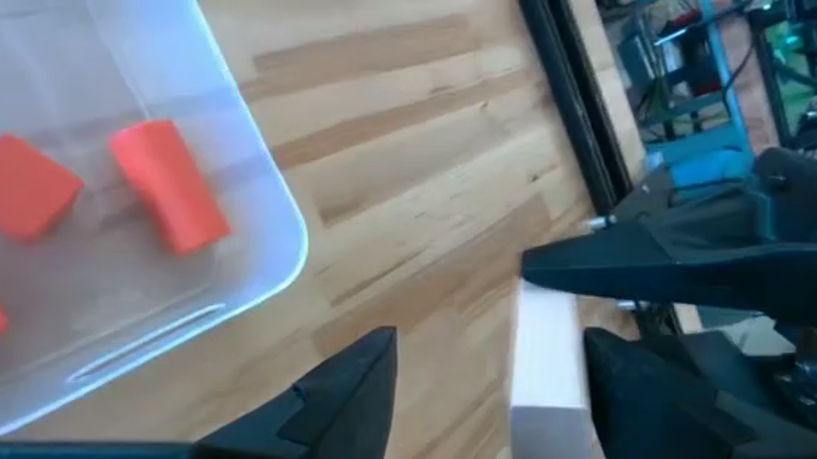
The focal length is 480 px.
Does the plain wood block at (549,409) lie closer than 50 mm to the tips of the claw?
Yes

